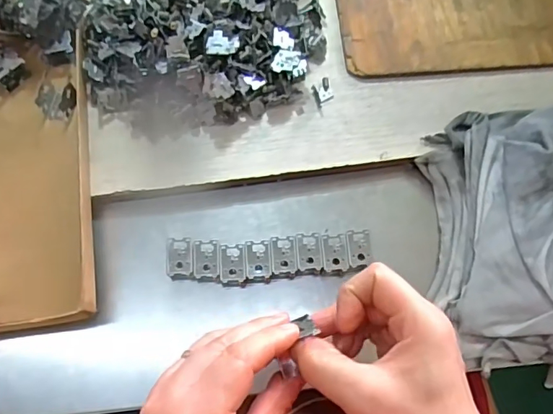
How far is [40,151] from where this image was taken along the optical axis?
1.522 ft

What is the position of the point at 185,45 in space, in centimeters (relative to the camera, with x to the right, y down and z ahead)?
(-8.4, -14.8, 45.2)

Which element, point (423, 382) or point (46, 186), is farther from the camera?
point (46, 186)

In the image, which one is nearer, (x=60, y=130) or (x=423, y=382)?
(x=423, y=382)

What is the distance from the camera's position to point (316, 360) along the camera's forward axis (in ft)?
0.904

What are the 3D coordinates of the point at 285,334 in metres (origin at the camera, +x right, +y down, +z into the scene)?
(0.005, 0.073, 0.283)

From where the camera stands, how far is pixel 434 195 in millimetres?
474

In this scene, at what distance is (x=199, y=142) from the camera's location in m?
0.467

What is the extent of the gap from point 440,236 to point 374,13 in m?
0.244

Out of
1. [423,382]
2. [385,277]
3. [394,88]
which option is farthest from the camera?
[394,88]

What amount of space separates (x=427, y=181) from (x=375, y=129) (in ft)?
0.235

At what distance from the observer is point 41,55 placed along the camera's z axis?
1.522 feet

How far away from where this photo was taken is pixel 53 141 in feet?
1.536

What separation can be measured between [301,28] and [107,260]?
29.8cm

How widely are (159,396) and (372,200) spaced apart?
0.950 feet

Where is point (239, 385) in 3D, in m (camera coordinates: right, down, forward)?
(-0.019, 0.091, 0.251)

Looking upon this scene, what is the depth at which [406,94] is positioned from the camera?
19.44 inches

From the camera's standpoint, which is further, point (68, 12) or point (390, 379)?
point (68, 12)

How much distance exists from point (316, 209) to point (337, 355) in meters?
0.213

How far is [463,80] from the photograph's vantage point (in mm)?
505

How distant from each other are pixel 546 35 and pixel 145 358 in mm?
510

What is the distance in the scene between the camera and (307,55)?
1.606ft

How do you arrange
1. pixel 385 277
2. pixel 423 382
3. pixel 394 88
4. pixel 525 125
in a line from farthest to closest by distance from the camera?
pixel 394 88, pixel 525 125, pixel 385 277, pixel 423 382
